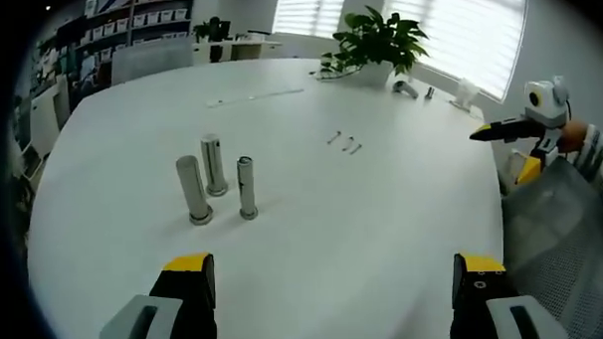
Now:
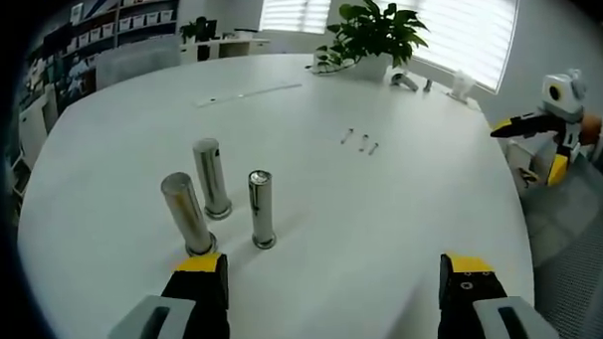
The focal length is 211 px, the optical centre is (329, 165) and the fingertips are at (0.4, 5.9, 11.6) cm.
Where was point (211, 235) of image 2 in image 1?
[209, 207]
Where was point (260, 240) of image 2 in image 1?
[245, 211]
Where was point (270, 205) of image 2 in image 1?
[252, 182]
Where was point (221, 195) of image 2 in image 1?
[219, 177]
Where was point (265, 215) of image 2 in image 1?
[248, 190]
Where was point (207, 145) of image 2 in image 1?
[211, 138]
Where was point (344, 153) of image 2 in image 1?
[331, 153]
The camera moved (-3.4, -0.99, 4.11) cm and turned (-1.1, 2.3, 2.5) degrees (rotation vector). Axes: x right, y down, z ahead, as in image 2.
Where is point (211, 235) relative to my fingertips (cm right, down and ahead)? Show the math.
Same point in image 1: (209, 207)
Lens distortion: too large to triangulate
Estimated depth ≈ 13.6 cm
Right of the camera ≈ -9.0 cm
Down from the camera ≈ 5.3 cm
From the fingertips = (right, down, depth) - fingertips = (-9.0, 5.3, 13.6) - (0.4, 5.9, 11.6) = (-9.4, -0.6, 2.0) cm
Between the fingers? no
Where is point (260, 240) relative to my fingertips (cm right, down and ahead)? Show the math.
Same point in image 1: (245, 211)
Lens distortion: small
With the camera's turn undone = (245, 211) rotated by (1.1, -2.3, -2.5) degrees = (237, 211)
Shift in y = 211 - 240 = -29 px
Pixels from centre = 211 - 165 = 46 px
Depth = (focal length × move down - pixels from centre × move ahead) / shift = (211 × (-0.99) - 46 × 4.11) / (-29) = (-208.89 - 189.06) / (-29) = -397.95 / (-29) = 13.7 cm
Right of the camera ≈ -4.9 cm
Down from the camera ≈ 5.3 cm
From the fingertips = (right, down, depth) - fingertips = (-4.9, 5.3, 13.7) - (0.4, 5.9, 11.6) = (-5.3, -0.6, 2.1) cm
Between the fingers? no
